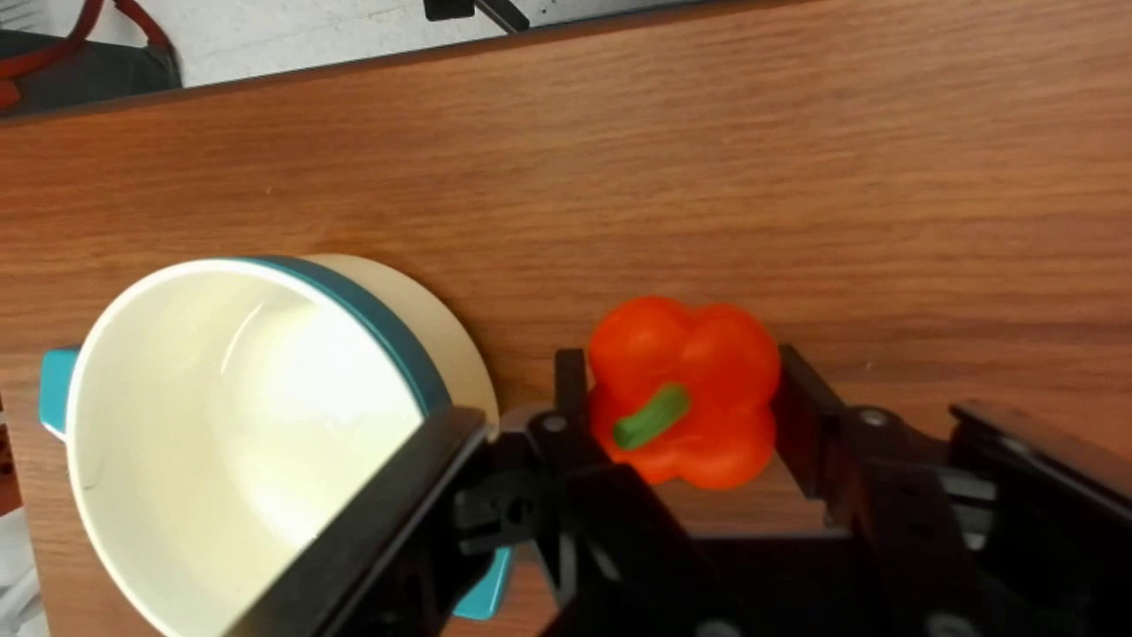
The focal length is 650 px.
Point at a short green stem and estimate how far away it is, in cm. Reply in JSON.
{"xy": [653, 418], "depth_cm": 14.2}
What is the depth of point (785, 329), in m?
0.211
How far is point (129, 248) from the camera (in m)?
0.265
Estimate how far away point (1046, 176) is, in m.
0.187
